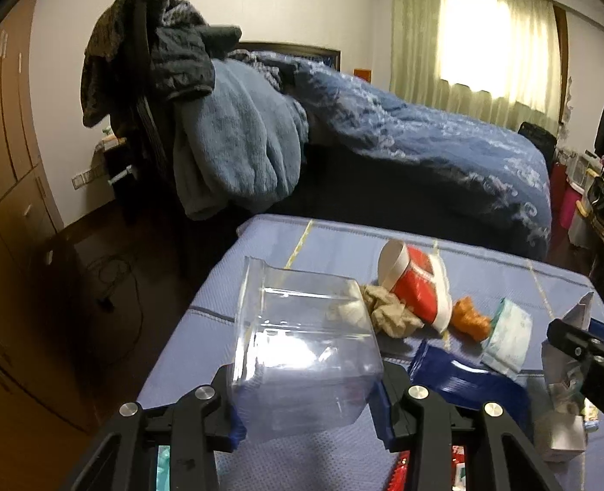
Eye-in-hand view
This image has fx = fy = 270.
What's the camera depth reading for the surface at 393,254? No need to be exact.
21 cm
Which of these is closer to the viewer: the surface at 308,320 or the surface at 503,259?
the surface at 308,320
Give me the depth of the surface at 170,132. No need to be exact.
44 cm
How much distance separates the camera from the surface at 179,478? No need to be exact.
4 cm
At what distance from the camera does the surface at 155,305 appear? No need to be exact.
88 cm
